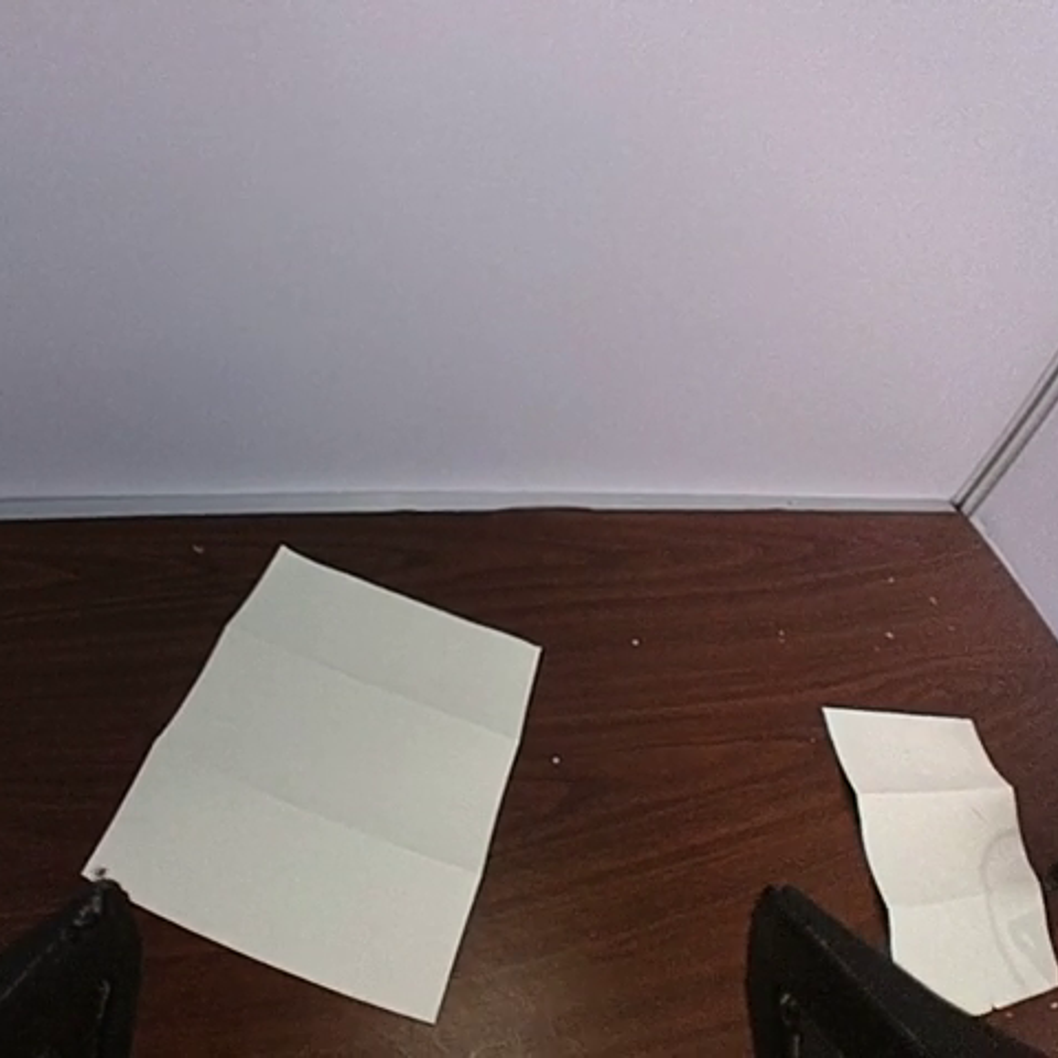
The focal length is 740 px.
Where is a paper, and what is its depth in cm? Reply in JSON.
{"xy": [307, 821], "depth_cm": 36.9}
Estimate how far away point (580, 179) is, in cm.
42.1
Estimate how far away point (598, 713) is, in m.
0.463
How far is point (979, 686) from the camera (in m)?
0.568
